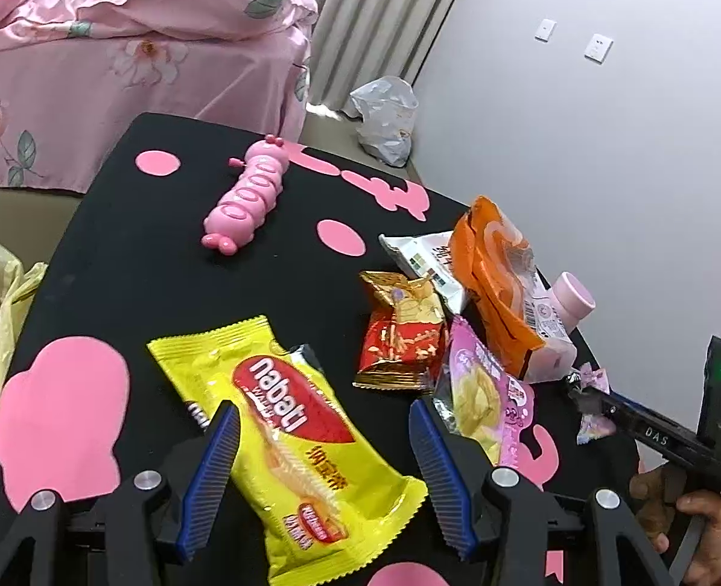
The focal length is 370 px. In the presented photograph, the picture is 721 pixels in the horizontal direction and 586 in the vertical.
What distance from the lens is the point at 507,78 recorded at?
1141 millimetres

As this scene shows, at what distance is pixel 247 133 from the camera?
372 millimetres

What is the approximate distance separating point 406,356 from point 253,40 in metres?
0.45

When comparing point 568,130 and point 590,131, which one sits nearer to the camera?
point 590,131

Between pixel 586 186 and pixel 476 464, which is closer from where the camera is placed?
pixel 476 464

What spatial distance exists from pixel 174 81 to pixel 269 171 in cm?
26.5

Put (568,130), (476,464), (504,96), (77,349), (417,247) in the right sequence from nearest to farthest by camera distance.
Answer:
1. (476,464)
2. (77,349)
3. (417,247)
4. (568,130)
5. (504,96)

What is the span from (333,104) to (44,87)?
199.7 cm

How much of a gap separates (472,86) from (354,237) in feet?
4.81

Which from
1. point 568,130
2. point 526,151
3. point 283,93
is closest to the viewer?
point 283,93

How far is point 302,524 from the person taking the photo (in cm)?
11.5

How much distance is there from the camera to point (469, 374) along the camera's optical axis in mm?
198

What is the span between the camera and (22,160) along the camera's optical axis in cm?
38.3

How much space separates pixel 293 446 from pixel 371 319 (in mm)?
108

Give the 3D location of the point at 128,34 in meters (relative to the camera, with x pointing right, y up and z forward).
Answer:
(-0.280, 0.342, 0.317)

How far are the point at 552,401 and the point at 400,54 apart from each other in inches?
87.29

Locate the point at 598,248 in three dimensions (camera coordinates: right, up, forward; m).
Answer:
(0.559, 0.111, 0.734)

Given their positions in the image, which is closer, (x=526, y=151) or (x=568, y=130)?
(x=568, y=130)

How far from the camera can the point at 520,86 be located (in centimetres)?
107.0

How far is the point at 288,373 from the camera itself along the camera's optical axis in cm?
15.8

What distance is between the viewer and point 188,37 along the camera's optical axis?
347 mm

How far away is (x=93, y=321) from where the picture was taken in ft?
0.48

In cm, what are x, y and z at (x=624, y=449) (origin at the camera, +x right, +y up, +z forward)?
(28.8, -15.7, 29.4)
